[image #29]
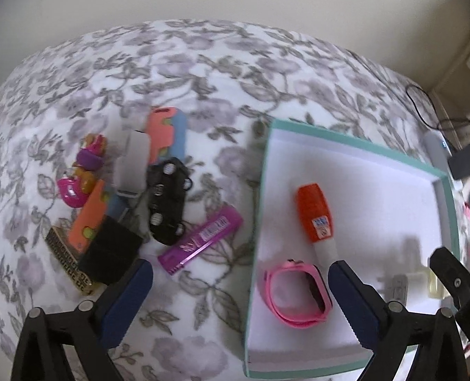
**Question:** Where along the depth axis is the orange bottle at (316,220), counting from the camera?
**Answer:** Approximately 17.2cm

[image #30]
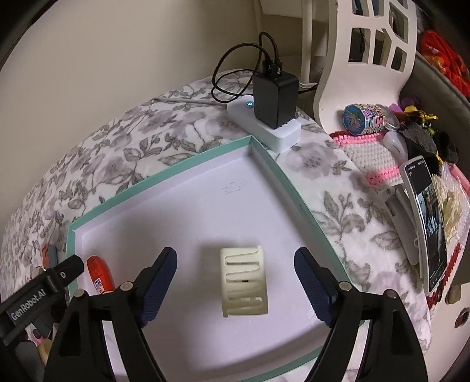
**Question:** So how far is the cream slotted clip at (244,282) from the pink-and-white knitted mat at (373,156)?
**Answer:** Approximately 28.1cm

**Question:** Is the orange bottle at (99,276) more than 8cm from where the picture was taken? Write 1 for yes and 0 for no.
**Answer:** 1

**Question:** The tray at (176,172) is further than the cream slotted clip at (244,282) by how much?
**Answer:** Approximately 9.0cm

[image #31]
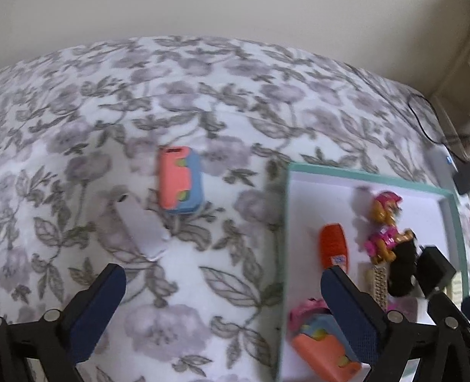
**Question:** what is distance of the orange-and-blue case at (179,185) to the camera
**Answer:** Approximately 22.1cm

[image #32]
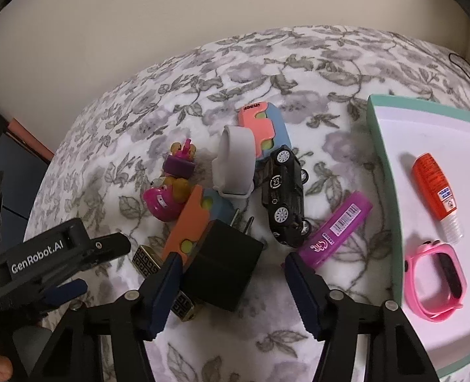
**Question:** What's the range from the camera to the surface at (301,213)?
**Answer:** Approximately 13.6cm

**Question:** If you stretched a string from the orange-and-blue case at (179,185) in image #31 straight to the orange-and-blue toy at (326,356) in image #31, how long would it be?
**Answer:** Approximately 20.2cm

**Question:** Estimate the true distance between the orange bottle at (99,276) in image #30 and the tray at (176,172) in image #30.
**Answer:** Approximately 15.7cm

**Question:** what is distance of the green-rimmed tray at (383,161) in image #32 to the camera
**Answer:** Approximately 12.0cm

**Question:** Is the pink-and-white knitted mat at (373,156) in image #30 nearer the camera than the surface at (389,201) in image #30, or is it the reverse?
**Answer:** The surface at (389,201) in image #30

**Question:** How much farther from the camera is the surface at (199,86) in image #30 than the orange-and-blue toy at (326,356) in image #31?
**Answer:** 20.9cm

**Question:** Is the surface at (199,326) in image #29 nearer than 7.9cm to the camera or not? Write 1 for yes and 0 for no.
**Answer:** 0

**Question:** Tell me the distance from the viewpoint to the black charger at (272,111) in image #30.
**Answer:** Approximately 18.8cm

